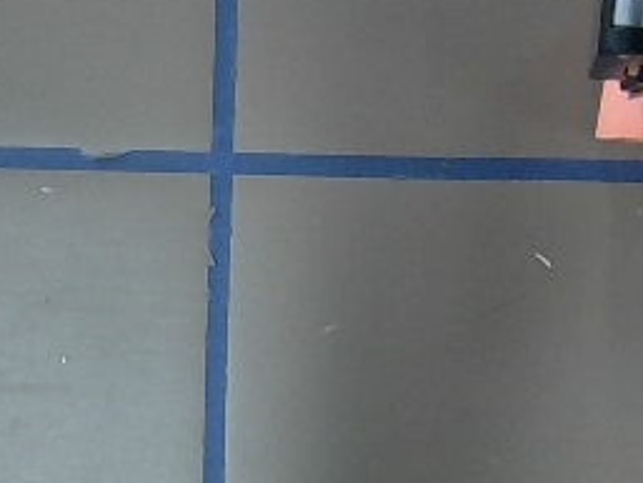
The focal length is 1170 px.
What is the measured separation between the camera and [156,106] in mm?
527

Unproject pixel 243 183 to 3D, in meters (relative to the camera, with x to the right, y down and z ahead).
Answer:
(-0.035, -0.025, 0.529)

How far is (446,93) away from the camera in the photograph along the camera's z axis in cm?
53.1

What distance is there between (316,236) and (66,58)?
0.135m

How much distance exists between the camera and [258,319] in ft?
1.739

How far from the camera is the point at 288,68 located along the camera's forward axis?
528 millimetres

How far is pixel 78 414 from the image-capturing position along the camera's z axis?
528 mm

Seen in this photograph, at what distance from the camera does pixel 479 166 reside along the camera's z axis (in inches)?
20.95

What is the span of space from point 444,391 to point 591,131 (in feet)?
0.434

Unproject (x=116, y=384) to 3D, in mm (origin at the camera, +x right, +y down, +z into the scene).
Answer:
(-94, 65, 528)

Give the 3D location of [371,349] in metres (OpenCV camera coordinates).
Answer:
(0.023, 0.049, 0.532)

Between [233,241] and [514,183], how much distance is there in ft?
0.418

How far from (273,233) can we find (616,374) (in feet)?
0.552

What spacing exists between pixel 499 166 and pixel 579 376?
0.102 m

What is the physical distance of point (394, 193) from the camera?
1.743ft

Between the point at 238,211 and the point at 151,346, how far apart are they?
0.073 m

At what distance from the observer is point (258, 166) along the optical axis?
529mm

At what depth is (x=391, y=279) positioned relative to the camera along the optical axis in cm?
53.2
